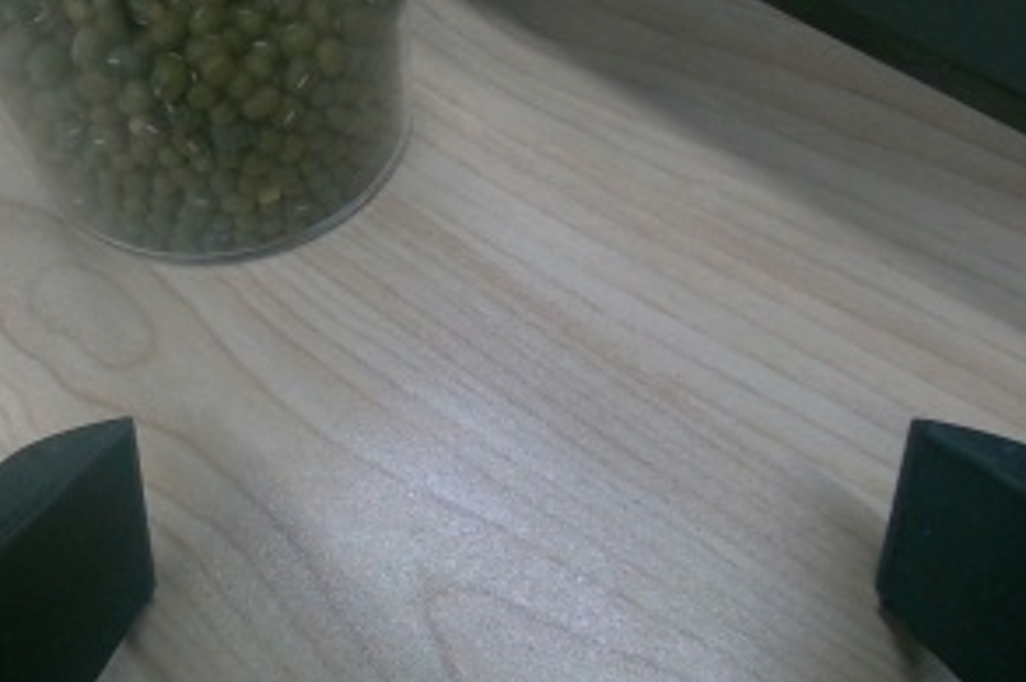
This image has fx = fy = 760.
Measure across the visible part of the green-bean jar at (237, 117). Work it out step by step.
True size: about 5.2 cm
Edges: (15, 117), (404, 117)
Apparent size = 404 - 15 = 389 px
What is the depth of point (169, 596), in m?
0.090
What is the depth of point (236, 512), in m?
0.095
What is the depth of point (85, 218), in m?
0.111
